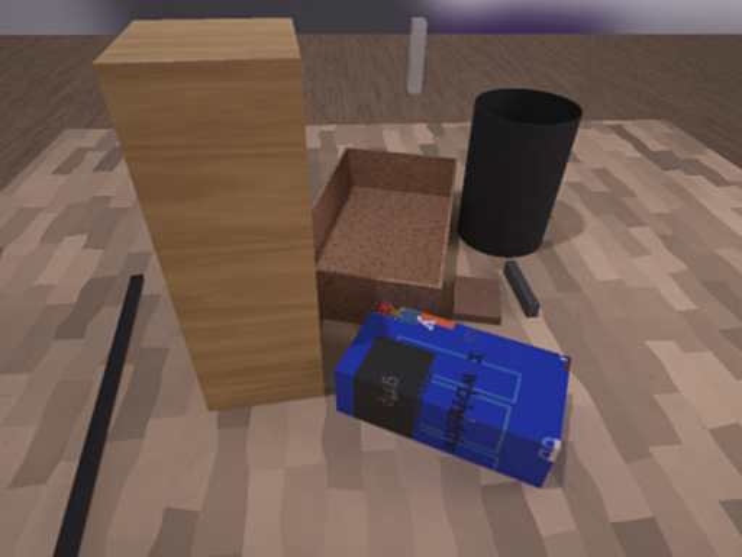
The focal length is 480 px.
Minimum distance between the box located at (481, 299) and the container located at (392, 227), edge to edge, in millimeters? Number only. 12
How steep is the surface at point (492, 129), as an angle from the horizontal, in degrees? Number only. 90
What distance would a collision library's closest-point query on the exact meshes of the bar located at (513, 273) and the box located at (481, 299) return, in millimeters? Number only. 15
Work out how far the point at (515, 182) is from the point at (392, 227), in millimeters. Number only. 157
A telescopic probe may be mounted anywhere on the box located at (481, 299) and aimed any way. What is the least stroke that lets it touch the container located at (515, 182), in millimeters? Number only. 54
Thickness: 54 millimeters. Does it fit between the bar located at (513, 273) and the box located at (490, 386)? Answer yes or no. yes
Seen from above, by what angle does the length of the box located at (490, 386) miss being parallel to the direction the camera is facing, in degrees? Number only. 68
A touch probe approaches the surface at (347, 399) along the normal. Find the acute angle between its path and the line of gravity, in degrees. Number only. 90
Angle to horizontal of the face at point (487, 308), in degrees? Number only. 1
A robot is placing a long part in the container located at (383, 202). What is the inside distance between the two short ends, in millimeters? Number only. 250
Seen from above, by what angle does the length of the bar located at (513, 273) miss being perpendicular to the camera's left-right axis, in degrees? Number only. 7
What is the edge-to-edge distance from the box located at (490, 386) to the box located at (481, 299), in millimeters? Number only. 53
